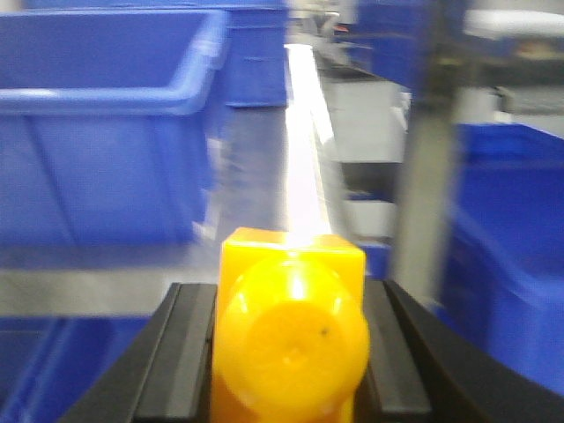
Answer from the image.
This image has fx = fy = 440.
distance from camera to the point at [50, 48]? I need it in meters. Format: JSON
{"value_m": 0.660}

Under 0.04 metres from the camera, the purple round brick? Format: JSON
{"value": null}

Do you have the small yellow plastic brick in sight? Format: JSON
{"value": true}

